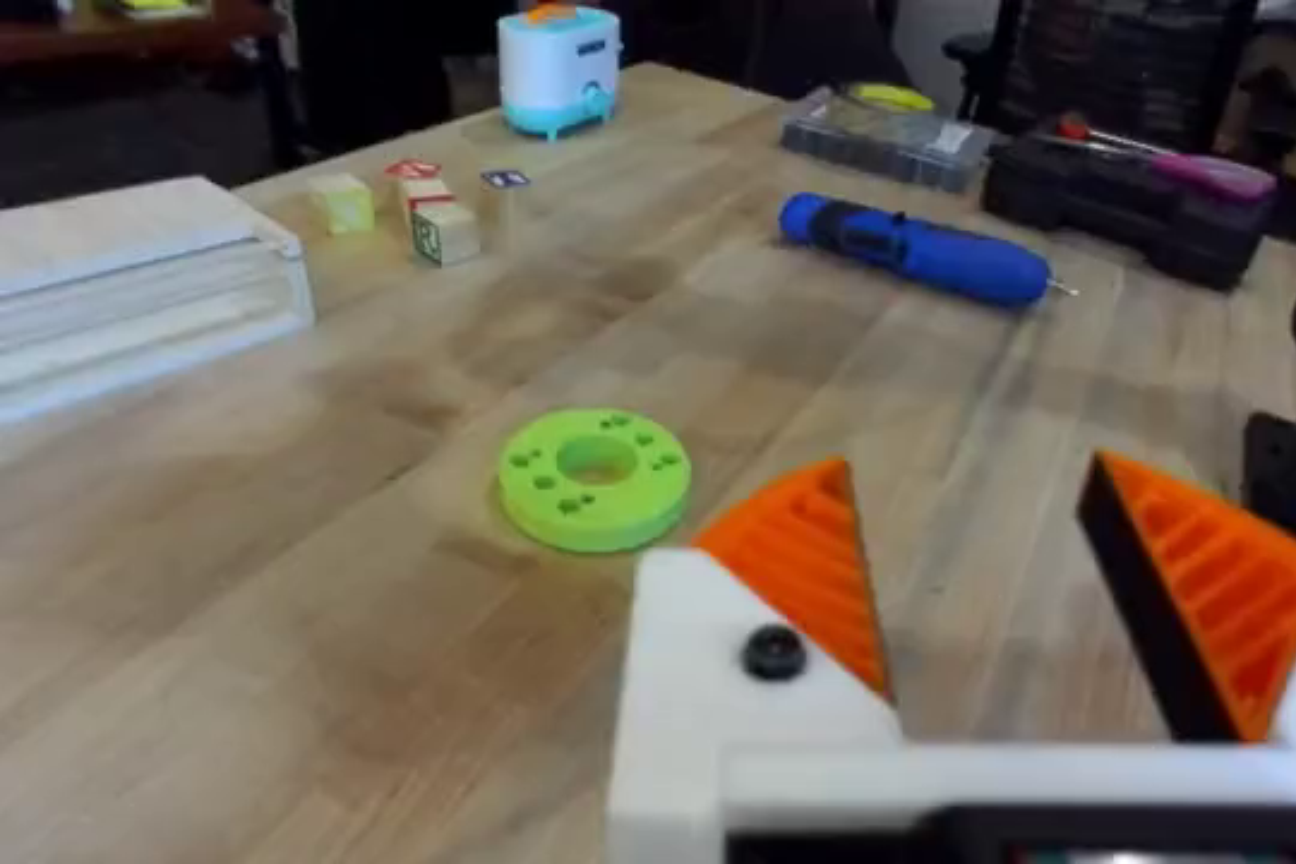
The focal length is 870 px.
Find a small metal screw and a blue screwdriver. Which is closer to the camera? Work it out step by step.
Small metal screw: pixel (776, 658), depth ≈ 10.9 cm
Blue screwdriver: pixel (985, 267), depth ≈ 62.1 cm
Compare the depths: 10.9 < 62.1
Answer: small metal screw
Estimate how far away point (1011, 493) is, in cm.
46.8
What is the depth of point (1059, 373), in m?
0.579
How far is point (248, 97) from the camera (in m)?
3.008
